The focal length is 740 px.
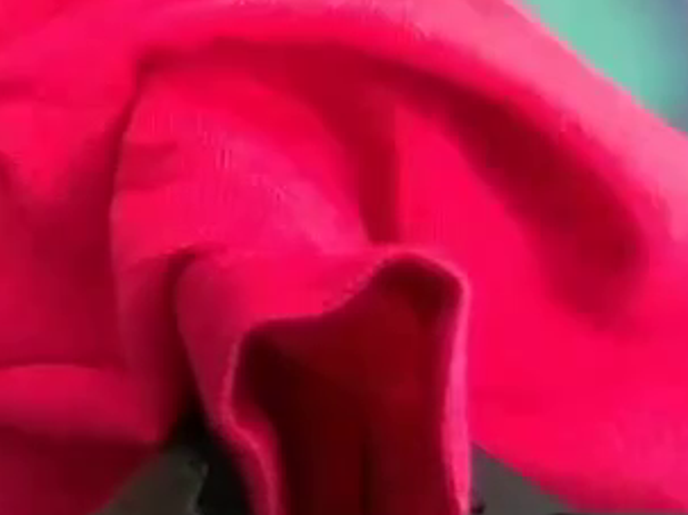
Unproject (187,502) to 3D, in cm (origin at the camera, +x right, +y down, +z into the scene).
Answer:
(-1.3, 2.1, 6.2)

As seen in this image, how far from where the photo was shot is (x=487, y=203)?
0.401 ft

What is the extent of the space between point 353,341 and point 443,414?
0.012m

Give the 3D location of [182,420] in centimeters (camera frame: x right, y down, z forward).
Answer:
(-1.9, 1.9, 8.6)

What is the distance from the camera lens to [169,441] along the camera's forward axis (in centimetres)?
7.4

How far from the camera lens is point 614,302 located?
12.6 centimetres

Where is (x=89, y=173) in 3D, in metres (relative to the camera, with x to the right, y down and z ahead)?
(-0.038, -0.013, 0.106)

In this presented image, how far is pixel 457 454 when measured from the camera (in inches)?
2.81

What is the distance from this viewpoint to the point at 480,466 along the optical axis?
74mm

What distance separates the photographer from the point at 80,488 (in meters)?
0.095

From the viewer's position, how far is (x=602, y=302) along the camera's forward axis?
126 millimetres

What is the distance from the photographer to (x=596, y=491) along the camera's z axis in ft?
0.361

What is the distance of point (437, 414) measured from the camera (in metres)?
0.073
